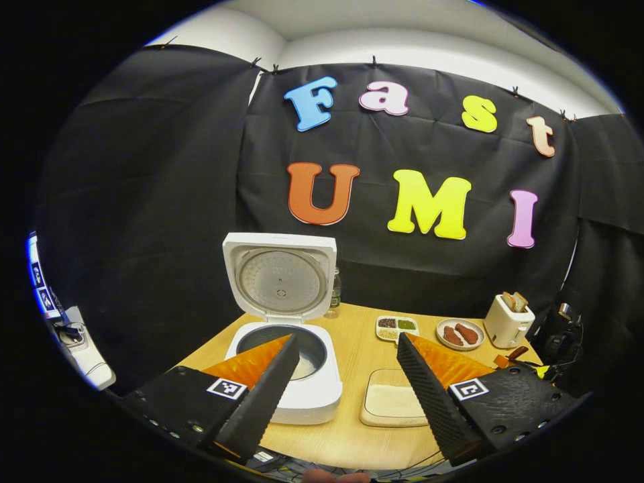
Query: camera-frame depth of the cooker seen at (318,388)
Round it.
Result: From the lens, the cooker seen at (318,388) is about 30 cm away.
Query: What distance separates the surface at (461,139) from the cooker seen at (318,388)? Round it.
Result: Between the surface at (461,139) and the cooker seen at (318,388), the distance is 112 cm.
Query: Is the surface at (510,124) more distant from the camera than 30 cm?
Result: yes
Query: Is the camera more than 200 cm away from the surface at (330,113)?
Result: no
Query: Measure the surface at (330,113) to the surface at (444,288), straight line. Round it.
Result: The distance of the surface at (330,113) from the surface at (444,288) is about 111 cm.
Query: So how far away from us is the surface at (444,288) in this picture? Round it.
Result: The z-distance from the camera to the surface at (444,288) is 85 cm.
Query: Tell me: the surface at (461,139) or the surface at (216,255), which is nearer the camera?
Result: Of the surface at (461,139) and the surface at (216,255), nearest the camera position is the surface at (461,139).
